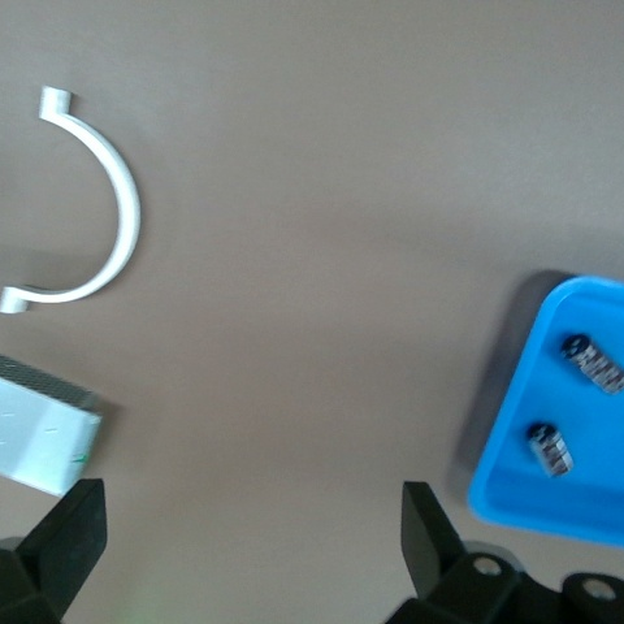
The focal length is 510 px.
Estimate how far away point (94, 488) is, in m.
0.145
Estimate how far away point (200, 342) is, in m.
0.481
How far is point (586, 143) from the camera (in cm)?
43.0
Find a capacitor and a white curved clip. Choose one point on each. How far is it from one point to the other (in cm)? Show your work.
Capacitor: pixel (599, 369), depth: about 46.2 cm
White curved clip: pixel (16, 298), depth: about 44.5 cm
Difference across the image: about 53.4 cm
Depth difference = 46.2 - 44.5 = 1.7 cm
Straight-line distance = sqrt(difference across the image^2 + depth difference^2) = sqrt(53.4^2 + 1.7^2) = 53.4 cm
